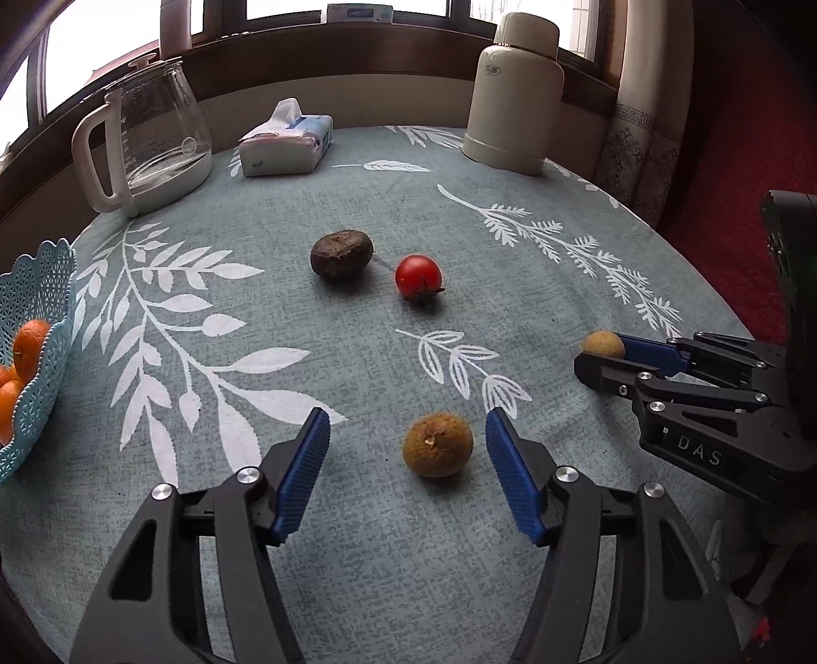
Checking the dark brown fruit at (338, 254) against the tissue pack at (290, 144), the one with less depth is the dark brown fruit.
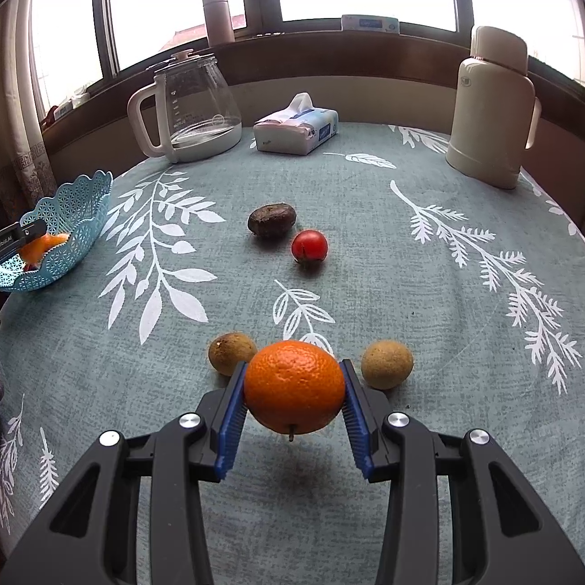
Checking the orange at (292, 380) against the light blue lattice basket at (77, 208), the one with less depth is the orange.
